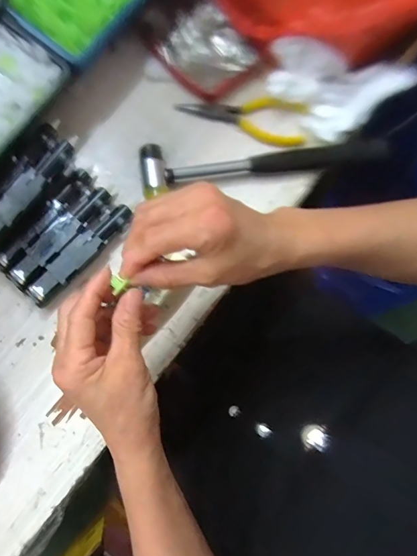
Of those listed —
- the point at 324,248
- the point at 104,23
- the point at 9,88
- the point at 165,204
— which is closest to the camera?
the point at 165,204

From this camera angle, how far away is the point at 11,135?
1.160 feet

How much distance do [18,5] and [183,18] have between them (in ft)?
0.56

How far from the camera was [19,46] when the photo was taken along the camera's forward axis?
1.181 ft

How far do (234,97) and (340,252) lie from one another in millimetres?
239

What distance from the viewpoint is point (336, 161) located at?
43.7cm

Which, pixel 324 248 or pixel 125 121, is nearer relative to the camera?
pixel 324 248

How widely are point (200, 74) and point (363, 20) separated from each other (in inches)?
5.95

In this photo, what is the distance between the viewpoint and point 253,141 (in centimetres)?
43.6

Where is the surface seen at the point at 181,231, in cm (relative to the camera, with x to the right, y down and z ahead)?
(-1.8, -2.7, 25.0)

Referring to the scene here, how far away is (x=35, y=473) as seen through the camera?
325 millimetres

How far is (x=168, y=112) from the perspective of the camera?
431 mm

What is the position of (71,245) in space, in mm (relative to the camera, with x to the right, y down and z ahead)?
(-126, -29, 364)

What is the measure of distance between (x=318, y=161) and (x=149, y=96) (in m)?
0.18

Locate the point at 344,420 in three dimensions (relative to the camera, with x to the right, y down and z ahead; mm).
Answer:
(138, 149, 444)

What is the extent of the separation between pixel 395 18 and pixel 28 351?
1.405ft

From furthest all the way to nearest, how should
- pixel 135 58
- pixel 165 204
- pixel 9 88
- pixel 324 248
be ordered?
pixel 135 58, pixel 9 88, pixel 324 248, pixel 165 204

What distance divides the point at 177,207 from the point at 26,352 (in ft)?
0.67

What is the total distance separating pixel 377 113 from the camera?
1.357 ft

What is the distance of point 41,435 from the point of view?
1.095 feet

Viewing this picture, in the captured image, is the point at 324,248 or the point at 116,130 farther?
the point at 116,130

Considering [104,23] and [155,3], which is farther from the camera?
[155,3]

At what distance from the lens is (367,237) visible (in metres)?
0.31
